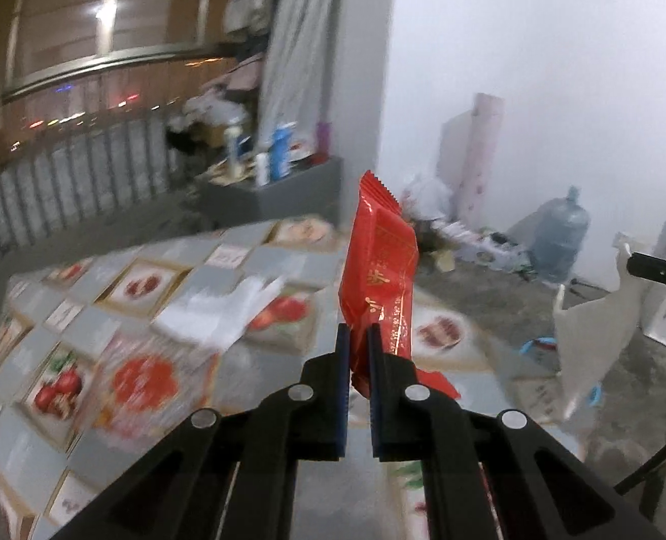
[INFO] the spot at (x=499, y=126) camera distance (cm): 126.3
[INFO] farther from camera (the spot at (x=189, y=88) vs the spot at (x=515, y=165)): spot at (x=189, y=88)
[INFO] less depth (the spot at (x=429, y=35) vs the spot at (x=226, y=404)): spot at (x=226, y=404)
